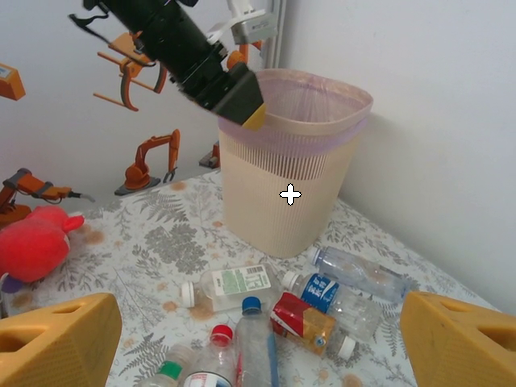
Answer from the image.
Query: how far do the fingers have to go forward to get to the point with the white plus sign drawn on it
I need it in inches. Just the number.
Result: 16.1
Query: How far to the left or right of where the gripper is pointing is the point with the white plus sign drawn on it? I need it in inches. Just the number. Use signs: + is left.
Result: -2.1
